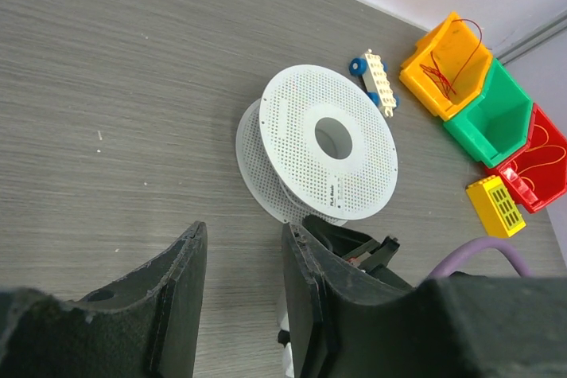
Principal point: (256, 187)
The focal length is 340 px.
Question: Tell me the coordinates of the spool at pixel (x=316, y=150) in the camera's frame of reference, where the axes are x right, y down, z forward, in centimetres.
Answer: (6.7, -4.1, 38.3)

